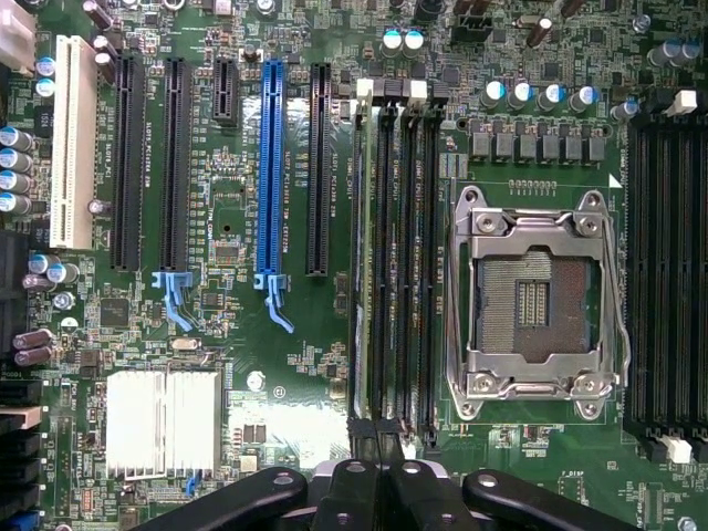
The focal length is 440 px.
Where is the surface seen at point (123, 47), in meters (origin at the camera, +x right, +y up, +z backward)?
(-0.101, 0.098, -0.188)

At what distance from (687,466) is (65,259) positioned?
0.292 meters

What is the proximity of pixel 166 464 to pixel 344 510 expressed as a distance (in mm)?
128

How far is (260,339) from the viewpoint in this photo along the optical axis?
18.9 centimetres

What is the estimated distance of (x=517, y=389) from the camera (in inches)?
7.45

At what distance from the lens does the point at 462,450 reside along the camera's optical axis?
192 millimetres

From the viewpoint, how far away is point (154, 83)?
0.189 m

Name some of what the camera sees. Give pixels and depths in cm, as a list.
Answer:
- ribbed silver metal heatsink (164, 423): 17.8 cm
- large flat green printed motherboard (289, 377): 18.9 cm

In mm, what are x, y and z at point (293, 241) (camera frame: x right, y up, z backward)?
(-26, 13, -190)

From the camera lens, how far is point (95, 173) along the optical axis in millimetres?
187

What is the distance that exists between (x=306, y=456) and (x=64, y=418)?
106 millimetres

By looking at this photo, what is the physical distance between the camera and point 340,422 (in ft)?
0.624

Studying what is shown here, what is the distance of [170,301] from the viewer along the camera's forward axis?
176 millimetres

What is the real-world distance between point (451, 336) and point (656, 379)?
3.72 inches

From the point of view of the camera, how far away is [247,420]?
18.8cm
